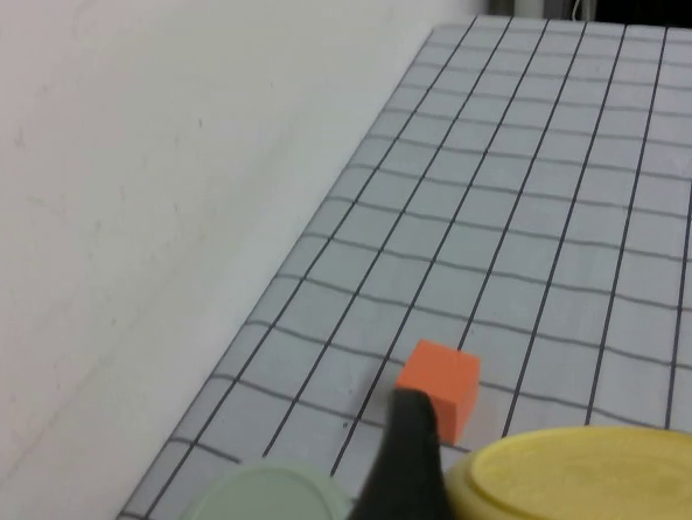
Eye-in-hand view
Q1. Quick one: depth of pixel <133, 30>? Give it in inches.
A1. Roughly 13.5 in

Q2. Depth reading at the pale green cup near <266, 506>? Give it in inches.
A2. Roughly 8.8 in

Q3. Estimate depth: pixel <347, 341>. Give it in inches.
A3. Roughly 19.2 in

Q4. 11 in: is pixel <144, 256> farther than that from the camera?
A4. Yes

